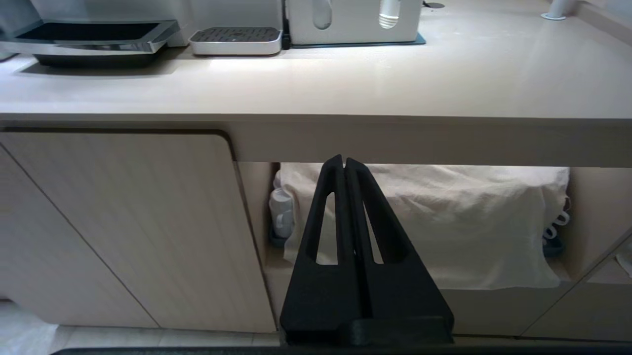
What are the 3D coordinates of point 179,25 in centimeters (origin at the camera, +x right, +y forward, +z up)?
(-28.3, 66.7, 32.5)

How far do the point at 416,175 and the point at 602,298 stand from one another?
62.3 cm

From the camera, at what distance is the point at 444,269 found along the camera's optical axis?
0.835 metres

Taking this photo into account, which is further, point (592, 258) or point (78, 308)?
point (78, 308)

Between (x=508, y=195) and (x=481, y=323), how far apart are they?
1.602 ft

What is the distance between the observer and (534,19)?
2.676ft

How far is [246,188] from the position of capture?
2.114 ft

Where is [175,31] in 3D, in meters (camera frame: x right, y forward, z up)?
(-0.287, 0.653, 0.308)

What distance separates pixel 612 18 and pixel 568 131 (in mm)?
480

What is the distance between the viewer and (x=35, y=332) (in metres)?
1.157

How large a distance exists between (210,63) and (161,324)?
91.5 centimetres

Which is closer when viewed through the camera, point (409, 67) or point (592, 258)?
point (409, 67)

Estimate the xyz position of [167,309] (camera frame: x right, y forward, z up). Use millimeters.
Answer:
(-464, 1002, -401)

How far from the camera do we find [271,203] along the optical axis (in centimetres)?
81.6

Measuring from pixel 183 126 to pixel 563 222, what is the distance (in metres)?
0.914

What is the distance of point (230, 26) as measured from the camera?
714mm

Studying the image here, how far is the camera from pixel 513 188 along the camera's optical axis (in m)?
0.770

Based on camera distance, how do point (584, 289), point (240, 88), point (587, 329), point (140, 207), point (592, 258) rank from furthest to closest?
point (587, 329), point (584, 289), point (592, 258), point (140, 207), point (240, 88)

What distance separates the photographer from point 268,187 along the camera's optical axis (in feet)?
2.759

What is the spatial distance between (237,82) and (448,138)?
0.376m

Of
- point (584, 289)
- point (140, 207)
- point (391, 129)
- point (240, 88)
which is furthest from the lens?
point (584, 289)

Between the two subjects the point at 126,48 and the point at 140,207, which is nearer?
the point at 126,48

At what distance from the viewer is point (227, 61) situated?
0.647 meters
